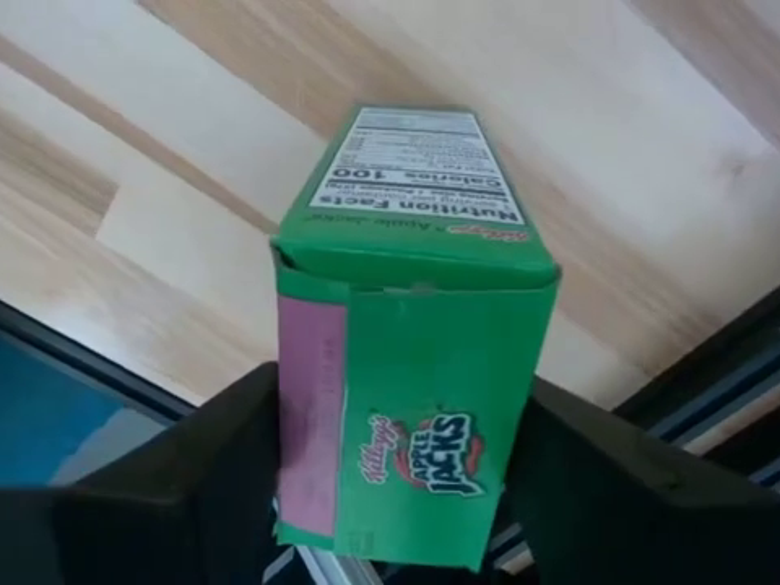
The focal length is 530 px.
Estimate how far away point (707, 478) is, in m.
0.06
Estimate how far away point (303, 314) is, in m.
0.08
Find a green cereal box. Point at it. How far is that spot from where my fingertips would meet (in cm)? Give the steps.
Where the fingertips would meet: pixel (388, 385), depth: about 10.9 cm
Green cereal box: pixel (420, 270), depth: about 7.2 cm
Forward = object depth - fingertip depth = 7.2 - 10.9 = -3.7 cm
Right of the fingertips: about 0.1 cm
Down from the fingertips: about -2.2 cm
Total distance = sqrt(forward^2 + right^2 + down^2) = sqrt((-3.7)^2 + 0.1^2 + (-2.2)^2) = 4.3 cm
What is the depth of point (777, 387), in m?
0.21
